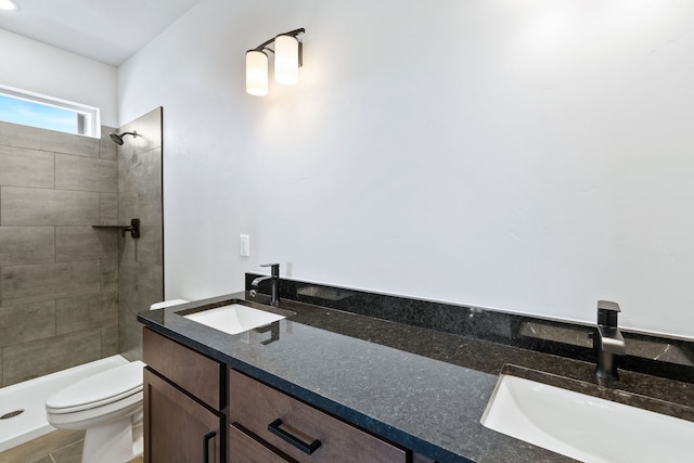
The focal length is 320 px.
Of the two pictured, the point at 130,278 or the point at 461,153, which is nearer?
the point at 461,153

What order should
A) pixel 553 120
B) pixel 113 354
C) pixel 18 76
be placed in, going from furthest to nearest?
pixel 113 354 → pixel 18 76 → pixel 553 120

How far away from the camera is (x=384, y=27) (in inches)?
47.1

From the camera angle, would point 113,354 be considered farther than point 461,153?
Yes

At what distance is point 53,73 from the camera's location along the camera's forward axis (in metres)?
2.49

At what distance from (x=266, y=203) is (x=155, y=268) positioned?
4.35 ft

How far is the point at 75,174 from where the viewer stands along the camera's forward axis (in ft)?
8.46

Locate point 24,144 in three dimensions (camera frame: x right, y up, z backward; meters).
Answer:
(-2.37, 0.64, -2.34)

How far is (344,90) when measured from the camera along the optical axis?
4.29 ft

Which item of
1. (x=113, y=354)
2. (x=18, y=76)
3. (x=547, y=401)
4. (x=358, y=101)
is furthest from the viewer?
(x=113, y=354)

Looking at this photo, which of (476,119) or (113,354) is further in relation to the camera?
(113,354)

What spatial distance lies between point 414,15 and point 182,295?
2.05 metres

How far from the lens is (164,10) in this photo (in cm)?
206

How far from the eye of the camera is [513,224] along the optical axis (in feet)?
3.13

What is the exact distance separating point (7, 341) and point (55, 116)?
1735 mm

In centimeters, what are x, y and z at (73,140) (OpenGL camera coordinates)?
(-221, 73, -257)

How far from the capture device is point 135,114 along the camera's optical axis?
2604 millimetres

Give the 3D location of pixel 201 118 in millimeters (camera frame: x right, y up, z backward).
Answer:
(-902, 697, -1969)

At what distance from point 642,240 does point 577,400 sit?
1.41 ft

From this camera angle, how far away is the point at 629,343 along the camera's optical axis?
0.78m

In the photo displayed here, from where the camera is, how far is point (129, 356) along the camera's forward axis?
2.69m

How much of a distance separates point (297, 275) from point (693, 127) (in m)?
1.35

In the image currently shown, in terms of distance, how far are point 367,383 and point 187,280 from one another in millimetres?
1753
